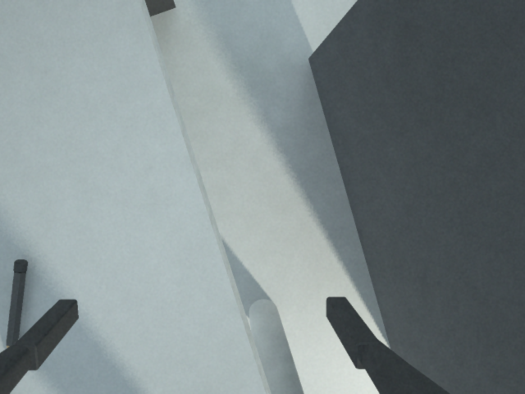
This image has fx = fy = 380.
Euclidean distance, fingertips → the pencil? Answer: about 0.231 m
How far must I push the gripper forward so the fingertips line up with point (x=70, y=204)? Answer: about 0.161 m
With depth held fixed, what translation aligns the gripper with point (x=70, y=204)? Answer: left 0.119 m, up 0.015 m
